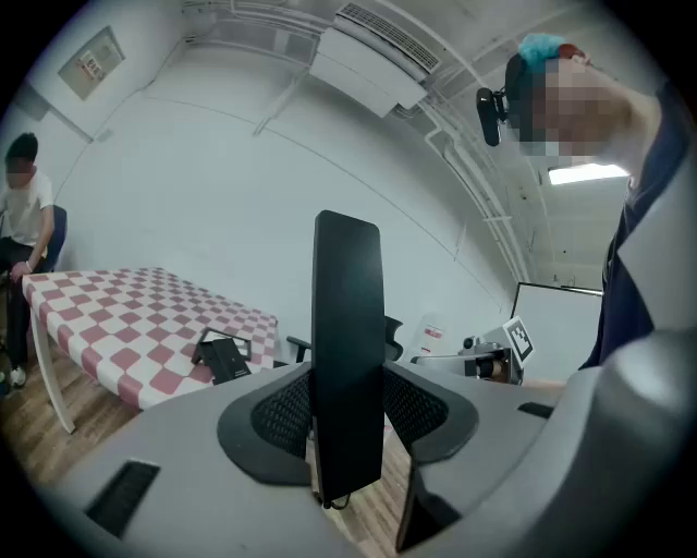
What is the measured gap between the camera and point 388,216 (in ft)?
4.910

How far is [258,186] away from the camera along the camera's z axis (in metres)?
1.060

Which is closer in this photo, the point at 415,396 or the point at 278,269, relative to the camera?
the point at 415,396

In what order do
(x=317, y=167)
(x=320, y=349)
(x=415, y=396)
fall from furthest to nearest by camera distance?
(x=317, y=167)
(x=320, y=349)
(x=415, y=396)

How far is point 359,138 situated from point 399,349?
188.5 centimetres

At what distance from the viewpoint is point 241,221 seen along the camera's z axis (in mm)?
1042

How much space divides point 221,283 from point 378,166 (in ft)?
5.654

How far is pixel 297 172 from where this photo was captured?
115.7cm

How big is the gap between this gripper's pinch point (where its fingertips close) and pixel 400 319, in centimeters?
166.3

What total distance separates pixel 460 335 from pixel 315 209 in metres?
2.560

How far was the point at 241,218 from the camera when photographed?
1039mm

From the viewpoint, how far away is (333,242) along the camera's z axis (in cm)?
10.3

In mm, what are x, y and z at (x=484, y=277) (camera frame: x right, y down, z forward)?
(2285, -39, 2293)

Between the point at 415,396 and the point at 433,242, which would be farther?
the point at 433,242

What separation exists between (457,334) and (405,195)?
2.043 metres

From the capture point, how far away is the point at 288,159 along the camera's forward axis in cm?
111.6

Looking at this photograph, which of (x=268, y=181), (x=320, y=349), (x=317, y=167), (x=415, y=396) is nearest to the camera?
(x=415, y=396)

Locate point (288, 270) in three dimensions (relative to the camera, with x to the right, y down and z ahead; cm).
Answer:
(-44.9, -6.7, 119.8)

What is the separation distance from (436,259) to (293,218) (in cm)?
158.9

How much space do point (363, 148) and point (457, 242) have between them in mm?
1651

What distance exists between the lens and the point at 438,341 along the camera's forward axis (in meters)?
1.595

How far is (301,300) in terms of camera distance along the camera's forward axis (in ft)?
4.104

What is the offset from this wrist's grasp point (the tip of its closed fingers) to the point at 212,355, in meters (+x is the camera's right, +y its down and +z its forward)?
(-0.385, 0.160, 0.250)

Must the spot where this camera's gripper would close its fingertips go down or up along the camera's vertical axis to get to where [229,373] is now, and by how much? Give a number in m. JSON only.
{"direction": "down", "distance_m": 0.199}

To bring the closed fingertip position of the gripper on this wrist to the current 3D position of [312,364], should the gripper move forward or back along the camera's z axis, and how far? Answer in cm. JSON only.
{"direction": "back", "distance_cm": 1.9}

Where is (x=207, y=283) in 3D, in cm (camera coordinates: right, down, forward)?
(-101.5, 3.0, 98.0)

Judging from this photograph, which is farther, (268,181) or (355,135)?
(355,135)
